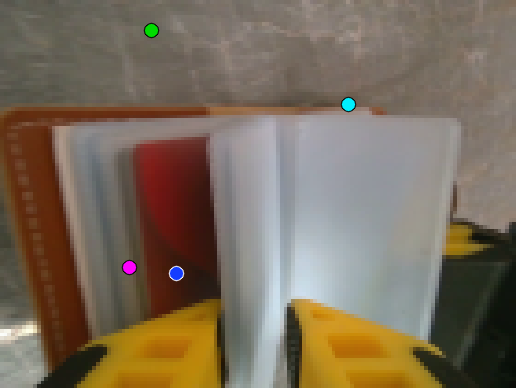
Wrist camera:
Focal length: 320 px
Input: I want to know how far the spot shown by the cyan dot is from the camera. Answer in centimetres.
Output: The spot shown by the cyan dot is at a depth of 15.4 centimetres.
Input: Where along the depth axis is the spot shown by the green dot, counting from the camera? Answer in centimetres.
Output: Seen from the camera, the spot shown by the green dot lies at a depth of 9.7 centimetres.
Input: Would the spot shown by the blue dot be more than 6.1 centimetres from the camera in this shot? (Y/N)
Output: Y
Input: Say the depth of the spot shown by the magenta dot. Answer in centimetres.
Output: Looking through the camera, the spot shown by the magenta dot is about 8.8 centimetres away.
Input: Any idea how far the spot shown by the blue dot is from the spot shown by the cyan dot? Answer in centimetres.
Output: The spot shown by the cyan dot lies at a distance from the spot shown by the blue dot of about 11.3 centimetres.
